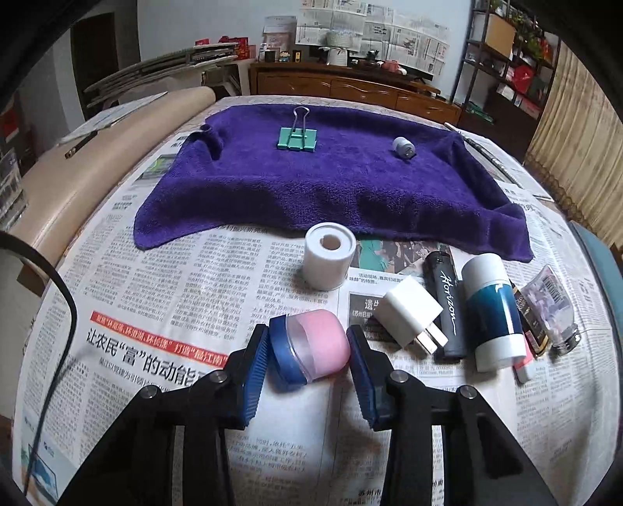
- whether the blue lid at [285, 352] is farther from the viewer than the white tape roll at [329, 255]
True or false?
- false
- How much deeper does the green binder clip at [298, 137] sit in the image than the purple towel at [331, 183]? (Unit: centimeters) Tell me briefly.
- The green binder clip at [298, 137] sits 8.7 cm further back.
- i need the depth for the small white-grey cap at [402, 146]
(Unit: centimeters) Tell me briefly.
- Approximately 24.3 cm.
